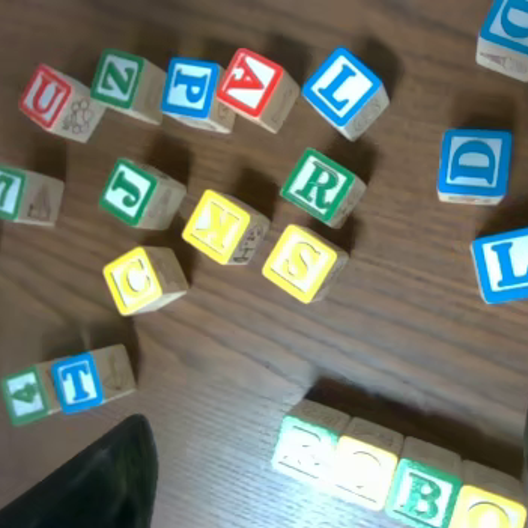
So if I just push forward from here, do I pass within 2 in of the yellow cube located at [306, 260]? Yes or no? yes
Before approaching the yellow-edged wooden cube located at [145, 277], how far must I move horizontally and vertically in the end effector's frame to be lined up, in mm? 100 mm to the left and 45 mm down
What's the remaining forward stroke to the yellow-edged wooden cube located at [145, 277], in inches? 6.6 in
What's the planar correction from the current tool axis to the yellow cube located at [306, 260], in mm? 11 mm to the left and 27 mm down
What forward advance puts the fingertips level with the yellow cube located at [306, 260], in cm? 15.2 cm
